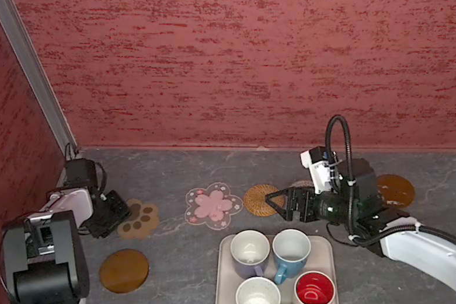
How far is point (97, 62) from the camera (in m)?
1.050
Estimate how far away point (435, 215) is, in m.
1.099
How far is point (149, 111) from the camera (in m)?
1.171
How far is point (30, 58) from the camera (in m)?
1.017
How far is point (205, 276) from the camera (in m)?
0.984
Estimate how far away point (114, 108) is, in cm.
116.6
